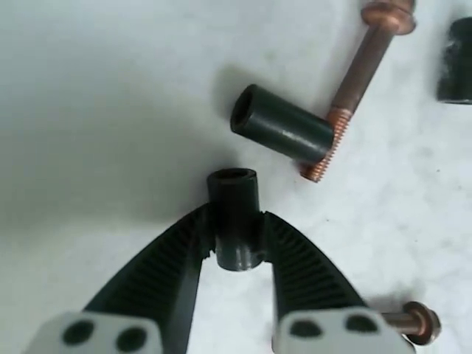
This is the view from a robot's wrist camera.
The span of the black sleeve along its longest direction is 4 centimeters.
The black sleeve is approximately 2 centimeters in width.
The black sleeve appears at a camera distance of 12 centimeters.
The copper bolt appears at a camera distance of 14 centimeters.
